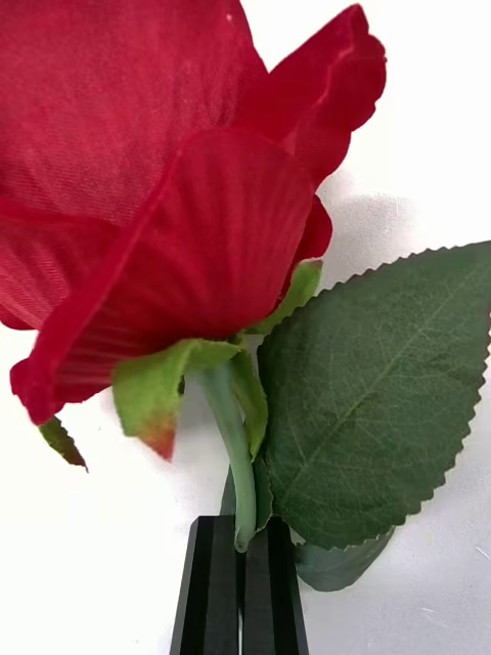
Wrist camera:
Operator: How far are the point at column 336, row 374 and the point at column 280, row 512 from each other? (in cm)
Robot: The estimated distance from the point at column 280, row 512 to the point at column 336, row 374 is 3.5 cm.
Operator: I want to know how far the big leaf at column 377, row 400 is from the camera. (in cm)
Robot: From the lens, the big leaf at column 377, row 400 is about 7.8 cm away.
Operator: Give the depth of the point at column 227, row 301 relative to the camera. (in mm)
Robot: The distance from the camera to the point at column 227, row 301 is 65 mm.
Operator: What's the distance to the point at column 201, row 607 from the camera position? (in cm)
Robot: Measured from the camera, the point at column 201, row 607 is 7.9 cm away.
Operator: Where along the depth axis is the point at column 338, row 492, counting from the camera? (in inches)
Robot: The z-distance from the camera to the point at column 338, row 492 is 3.2 in.
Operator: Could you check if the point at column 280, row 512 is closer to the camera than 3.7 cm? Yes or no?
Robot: no
